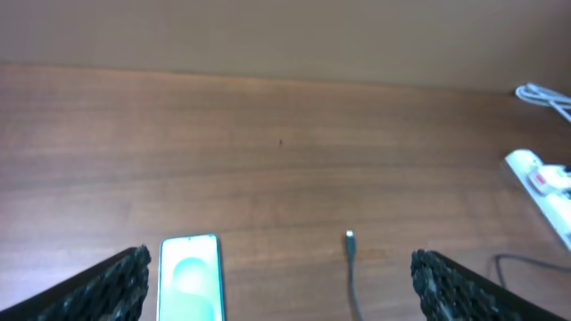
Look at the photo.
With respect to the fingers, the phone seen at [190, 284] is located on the left.
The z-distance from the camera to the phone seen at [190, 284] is 0.336 meters.
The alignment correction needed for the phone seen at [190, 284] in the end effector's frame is 0.111 meters to the left and 0.205 meters down.
